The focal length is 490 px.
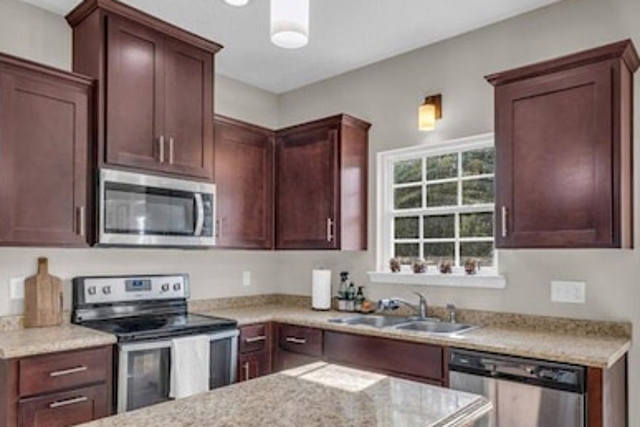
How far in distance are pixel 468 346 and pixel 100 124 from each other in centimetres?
229

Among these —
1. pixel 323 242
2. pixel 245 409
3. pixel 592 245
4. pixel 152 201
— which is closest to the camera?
pixel 245 409

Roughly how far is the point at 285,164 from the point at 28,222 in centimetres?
184

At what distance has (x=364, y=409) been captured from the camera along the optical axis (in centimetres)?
126

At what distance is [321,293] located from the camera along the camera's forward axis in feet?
12.1

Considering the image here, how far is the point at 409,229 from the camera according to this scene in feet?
11.9

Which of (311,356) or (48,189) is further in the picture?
(311,356)

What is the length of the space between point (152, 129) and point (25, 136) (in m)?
0.67

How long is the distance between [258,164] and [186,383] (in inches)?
69.5

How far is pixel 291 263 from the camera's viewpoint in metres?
4.18

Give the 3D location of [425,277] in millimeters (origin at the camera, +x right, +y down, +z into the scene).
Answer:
(714, 434, 3280)

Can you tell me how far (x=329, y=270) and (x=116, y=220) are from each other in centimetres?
167

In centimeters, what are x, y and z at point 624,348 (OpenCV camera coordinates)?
(146, 65, 230)

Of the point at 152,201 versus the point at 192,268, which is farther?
the point at 192,268

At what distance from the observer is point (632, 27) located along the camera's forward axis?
262cm

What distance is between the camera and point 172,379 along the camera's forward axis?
259 cm

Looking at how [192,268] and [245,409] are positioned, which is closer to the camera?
[245,409]

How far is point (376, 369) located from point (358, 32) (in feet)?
6.95

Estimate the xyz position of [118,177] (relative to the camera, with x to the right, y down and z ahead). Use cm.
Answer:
(-113, -19, 278)

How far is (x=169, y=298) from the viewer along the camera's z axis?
11.2ft

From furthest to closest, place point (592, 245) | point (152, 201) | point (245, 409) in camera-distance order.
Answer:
1. point (152, 201)
2. point (592, 245)
3. point (245, 409)

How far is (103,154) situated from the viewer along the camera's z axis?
2.75 metres

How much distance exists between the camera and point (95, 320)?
115 inches
